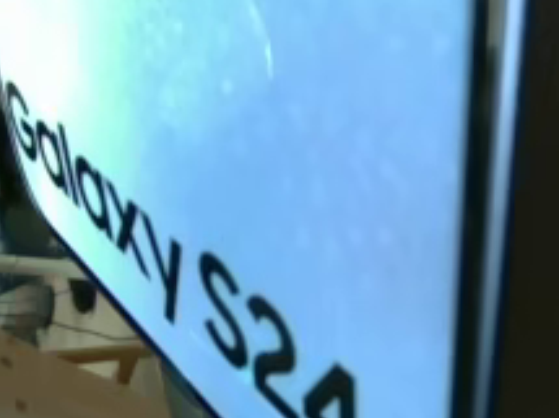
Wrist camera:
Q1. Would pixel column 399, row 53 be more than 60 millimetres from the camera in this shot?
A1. no

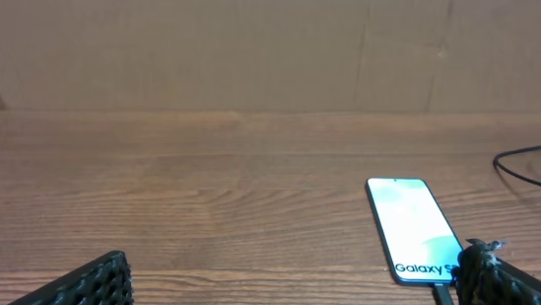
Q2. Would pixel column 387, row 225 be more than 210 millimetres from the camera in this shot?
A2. yes

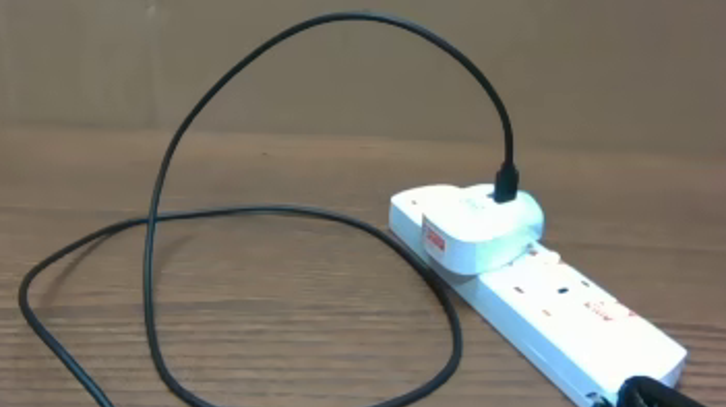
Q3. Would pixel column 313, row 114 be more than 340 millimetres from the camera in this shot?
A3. yes

